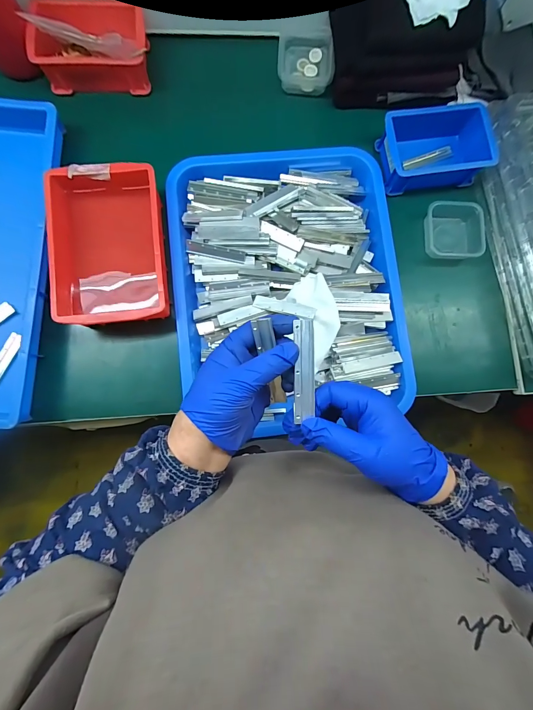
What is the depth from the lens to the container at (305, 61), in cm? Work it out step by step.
Opposite edges: (305, 36), (305, 96)
Actual span across the line of sight ≈ 9.1 cm
Apparent span = 96 - 36 = 60 px
Focal length ≈ 320 px
Depth = focal length × actual span / apparent span = 320 × 9.1 / 60 = 48.5 cm
